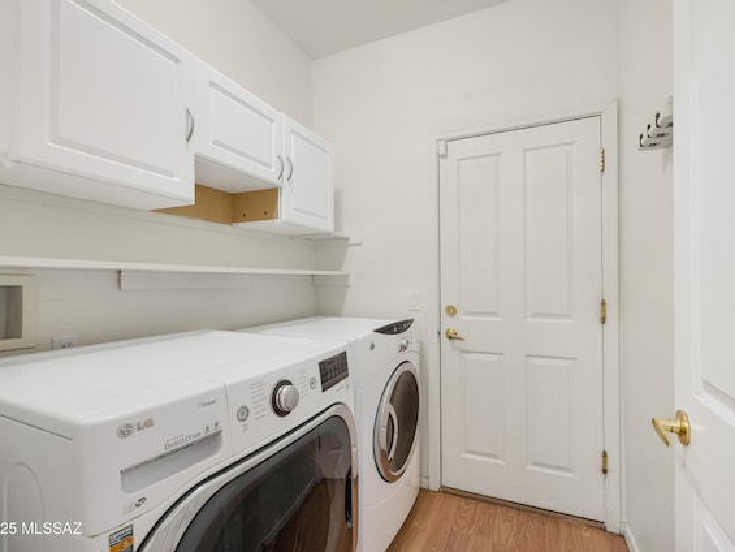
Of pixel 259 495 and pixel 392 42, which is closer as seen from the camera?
pixel 259 495

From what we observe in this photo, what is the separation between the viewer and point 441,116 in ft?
6.91

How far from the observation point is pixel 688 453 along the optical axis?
639 millimetres

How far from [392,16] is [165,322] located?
2116mm

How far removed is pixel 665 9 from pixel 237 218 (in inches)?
76.1

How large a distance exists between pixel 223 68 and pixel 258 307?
4.21 feet

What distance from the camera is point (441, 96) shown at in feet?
6.92

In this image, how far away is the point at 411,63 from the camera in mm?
2192

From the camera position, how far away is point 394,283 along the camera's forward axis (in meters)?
2.22

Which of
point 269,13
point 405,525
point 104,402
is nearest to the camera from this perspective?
point 104,402

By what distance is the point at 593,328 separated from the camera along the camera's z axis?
67.7 inches

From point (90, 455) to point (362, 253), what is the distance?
1.88 metres

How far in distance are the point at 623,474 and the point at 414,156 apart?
81.7 inches

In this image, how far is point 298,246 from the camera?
237 centimetres

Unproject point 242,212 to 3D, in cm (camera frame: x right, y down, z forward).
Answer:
(-64, -33, 182)

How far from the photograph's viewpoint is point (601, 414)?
1.70m

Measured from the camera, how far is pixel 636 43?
140 cm

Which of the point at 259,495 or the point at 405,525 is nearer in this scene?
the point at 259,495

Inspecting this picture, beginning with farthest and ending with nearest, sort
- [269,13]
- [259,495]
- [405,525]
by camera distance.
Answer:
[269,13] > [405,525] > [259,495]

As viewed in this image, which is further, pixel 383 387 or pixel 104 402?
pixel 383 387

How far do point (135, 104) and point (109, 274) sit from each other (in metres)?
0.64

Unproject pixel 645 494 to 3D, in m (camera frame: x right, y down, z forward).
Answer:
(1.15, 0.90, 1.35)

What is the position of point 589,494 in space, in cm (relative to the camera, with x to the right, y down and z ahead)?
(116, 113, 171)
